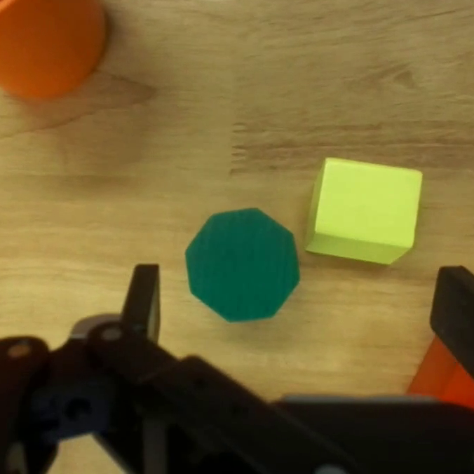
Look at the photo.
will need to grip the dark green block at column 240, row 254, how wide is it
1.4 inches
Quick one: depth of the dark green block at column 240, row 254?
6.7 inches
